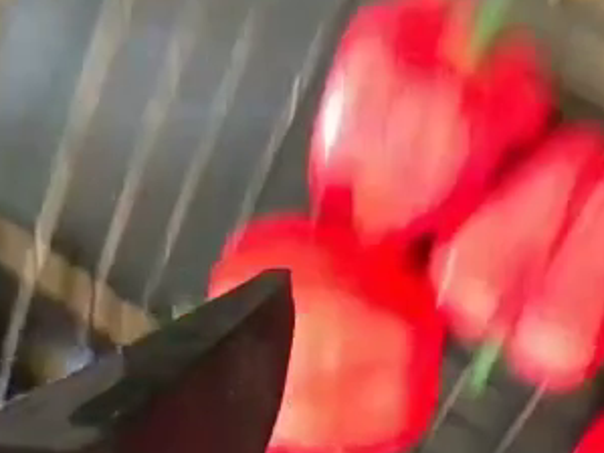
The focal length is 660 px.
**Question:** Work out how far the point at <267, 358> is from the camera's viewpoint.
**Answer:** 98 mm

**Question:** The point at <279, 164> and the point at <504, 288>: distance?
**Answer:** 110 mm

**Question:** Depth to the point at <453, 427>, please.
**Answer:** 274 mm

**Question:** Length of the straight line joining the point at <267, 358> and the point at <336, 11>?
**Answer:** 172 mm

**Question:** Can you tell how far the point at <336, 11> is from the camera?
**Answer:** 238 mm

